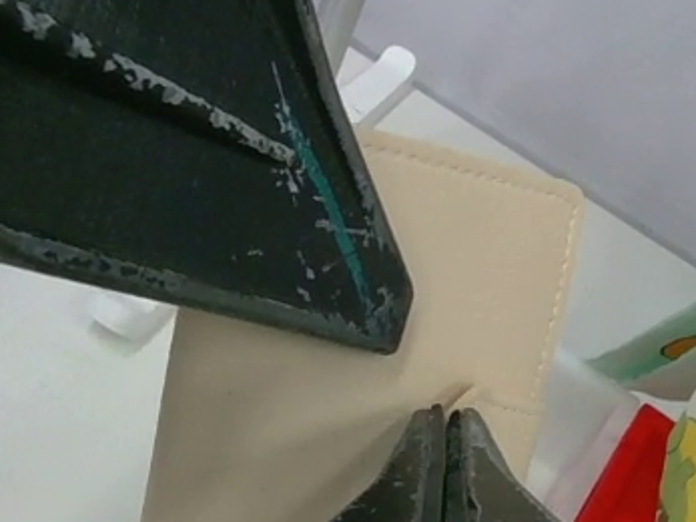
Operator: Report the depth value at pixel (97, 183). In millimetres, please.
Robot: 106 millimetres
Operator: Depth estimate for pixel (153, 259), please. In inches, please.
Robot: 4.4 inches
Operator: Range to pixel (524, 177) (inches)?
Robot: 6.1 inches
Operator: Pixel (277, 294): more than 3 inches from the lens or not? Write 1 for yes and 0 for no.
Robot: 1
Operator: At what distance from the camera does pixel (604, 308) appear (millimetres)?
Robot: 605 millimetres
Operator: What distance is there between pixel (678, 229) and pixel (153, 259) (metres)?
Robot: 0.649 metres
